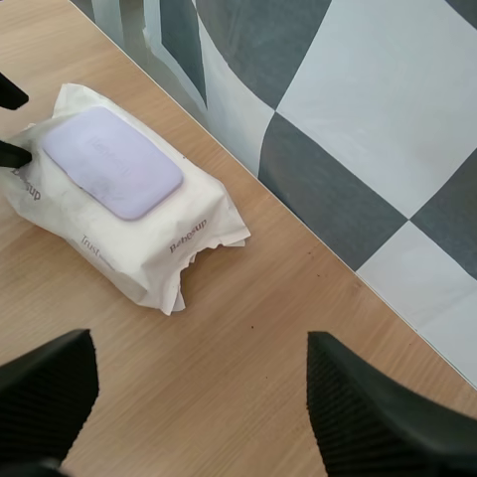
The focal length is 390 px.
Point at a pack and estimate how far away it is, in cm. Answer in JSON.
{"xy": [139, 248], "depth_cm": 29.0}
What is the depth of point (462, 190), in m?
0.27
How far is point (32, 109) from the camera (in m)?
0.41
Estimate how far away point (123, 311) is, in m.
0.33
